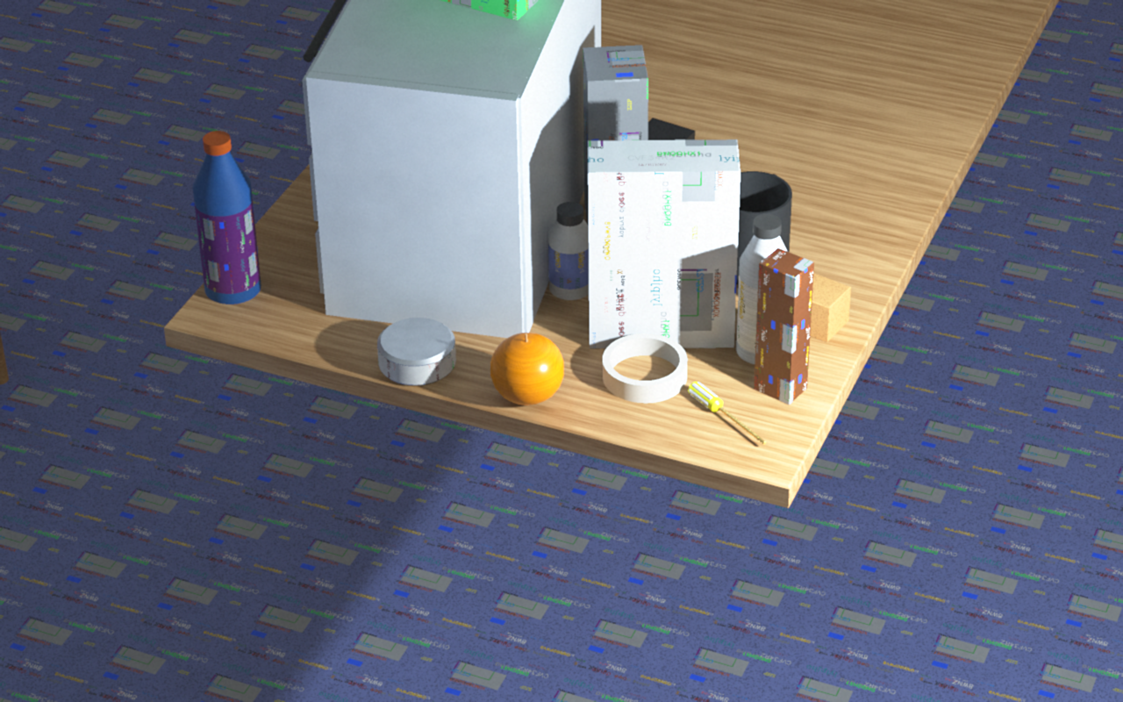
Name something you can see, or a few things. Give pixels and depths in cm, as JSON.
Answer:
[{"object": "screwdriver", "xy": [716, 404], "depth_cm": 280.7}]

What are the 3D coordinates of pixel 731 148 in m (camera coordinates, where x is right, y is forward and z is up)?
(0.180, 2.797, 0.215)

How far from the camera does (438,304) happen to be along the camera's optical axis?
2918 mm

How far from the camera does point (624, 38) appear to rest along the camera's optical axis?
3.430m

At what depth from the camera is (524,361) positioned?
2.783m

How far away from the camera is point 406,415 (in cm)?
428.7

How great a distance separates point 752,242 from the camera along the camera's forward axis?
2.810m

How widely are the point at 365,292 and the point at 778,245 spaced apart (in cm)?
46.9

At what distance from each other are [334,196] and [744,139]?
61.1 centimetres

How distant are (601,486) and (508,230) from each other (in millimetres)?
1357

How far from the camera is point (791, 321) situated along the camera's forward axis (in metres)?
2.757

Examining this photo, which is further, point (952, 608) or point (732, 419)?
point (952, 608)

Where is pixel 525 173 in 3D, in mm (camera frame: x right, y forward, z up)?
(-39, 2803, 189)

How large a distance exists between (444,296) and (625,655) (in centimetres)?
108.4

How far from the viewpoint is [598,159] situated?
2.785 meters

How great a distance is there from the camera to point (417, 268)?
2894mm

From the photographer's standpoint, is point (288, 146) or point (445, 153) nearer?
point (445, 153)

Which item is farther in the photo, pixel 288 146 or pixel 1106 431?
pixel 288 146
